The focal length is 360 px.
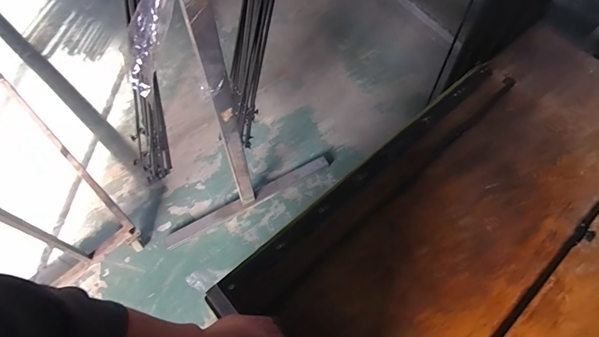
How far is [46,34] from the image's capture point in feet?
6.709

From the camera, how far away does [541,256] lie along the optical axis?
2.434ft

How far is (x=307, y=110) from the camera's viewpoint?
178.5cm

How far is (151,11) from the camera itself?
63.3cm

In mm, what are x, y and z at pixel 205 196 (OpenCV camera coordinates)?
(-417, 123, 1596)

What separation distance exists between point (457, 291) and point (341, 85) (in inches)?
54.65

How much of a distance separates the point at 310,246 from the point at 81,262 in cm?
99.1

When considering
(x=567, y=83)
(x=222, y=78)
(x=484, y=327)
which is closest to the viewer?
(x=484, y=327)

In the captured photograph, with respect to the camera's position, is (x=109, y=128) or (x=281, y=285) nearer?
(x=281, y=285)

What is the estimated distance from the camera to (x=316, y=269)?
71.1 cm

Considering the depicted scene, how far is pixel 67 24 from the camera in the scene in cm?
201.9

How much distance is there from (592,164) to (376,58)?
1.289 metres

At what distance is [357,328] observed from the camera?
26.39 inches

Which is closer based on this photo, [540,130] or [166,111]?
[540,130]

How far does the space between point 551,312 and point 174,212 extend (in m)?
1.348

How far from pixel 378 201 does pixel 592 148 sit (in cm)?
56.3

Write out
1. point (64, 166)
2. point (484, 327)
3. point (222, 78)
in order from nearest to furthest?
point (484, 327) → point (222, 78) → point (64, 166)

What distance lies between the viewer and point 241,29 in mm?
1081

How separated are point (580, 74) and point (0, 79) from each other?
91.70 inches

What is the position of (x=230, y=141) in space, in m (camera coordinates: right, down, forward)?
(-0.212, -0.083, 1.097)

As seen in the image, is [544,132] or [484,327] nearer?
[484,327]

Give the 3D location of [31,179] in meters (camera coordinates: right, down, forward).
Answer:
(-1.199, 0.049, 1.603)

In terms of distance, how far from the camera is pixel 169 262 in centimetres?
146.1
